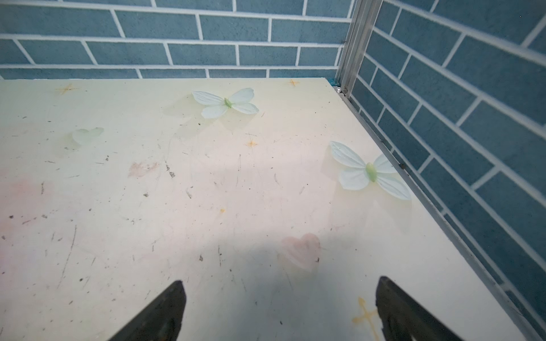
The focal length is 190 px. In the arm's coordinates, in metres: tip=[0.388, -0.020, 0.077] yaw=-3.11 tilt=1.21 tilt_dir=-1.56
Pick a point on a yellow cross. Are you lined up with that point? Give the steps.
Yellow cross: at (368, 314)
Spot straight below the gripper: (269, 316)
Error right in the image ≈ 0.077 m
Error up in the image ≈ 0.002 m
Image right, in the arm's axes = (cos(yaw), sin(yaw)) = (cos(-3.11), sin(-3.11)) = (-1.000, -0.032)
Image up, in the arm's axes = (-sin(yaw), cos(yaw)) = (0.032, -1.000)
Move = error right * image right + error up * image up = 0.077 * (-1.000, -0.032) + 0.002 * (0.032, -1.000) = (-0.077, -0.004) m
New position = tip + move = (0.388, -0.020) + (-0.077, -0.004) = (0.311, -0.024) m
Distance to move = sqrt((-0.077)^2 + (-0.004)^2) = 0.077 m
Lined up (within 0.02 m)? 0.077 >= 0.02, so no
